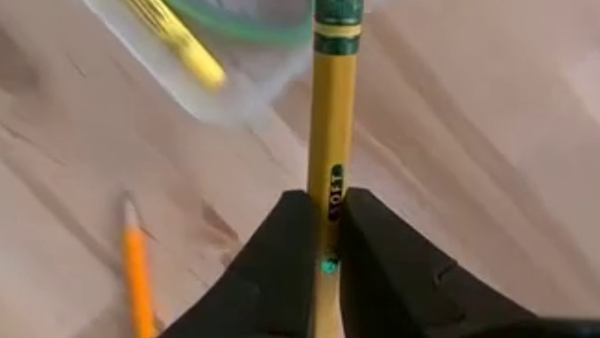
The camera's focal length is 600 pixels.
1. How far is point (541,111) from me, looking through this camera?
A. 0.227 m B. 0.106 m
A
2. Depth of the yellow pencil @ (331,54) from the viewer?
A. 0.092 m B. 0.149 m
A
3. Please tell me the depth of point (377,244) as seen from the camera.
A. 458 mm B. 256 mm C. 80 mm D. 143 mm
C
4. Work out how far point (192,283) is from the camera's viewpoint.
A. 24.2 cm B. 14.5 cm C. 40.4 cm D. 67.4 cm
A
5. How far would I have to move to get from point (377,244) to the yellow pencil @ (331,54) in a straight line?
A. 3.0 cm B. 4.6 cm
A
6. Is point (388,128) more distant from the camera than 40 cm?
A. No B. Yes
A
